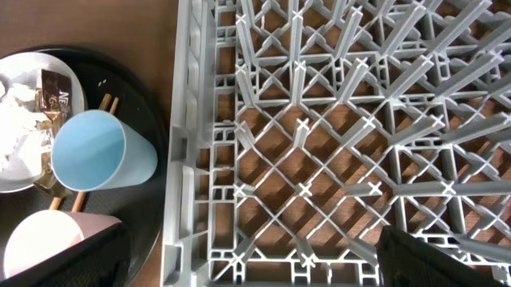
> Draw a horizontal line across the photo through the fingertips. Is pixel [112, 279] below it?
Yes
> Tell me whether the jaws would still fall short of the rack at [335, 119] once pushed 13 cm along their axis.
Yes
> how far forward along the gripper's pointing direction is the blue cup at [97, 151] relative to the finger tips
18.5 cm
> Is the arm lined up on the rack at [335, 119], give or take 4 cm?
No
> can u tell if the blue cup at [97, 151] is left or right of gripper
Left
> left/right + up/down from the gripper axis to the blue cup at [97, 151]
Left: 17.6 cm; down: 5.8 cm
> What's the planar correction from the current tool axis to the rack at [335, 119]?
Right: 9.6 cm; down: 3.1 cm
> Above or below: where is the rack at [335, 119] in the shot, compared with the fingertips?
Above
